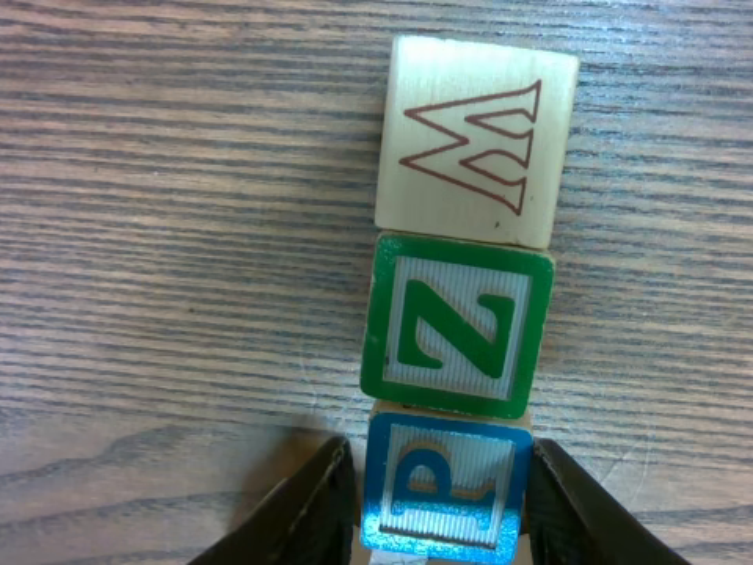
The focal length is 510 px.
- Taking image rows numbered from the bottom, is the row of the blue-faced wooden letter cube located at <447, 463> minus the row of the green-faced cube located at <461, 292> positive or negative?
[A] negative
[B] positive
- A
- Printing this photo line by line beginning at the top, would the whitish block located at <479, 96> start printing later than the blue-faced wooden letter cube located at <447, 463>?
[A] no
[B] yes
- A
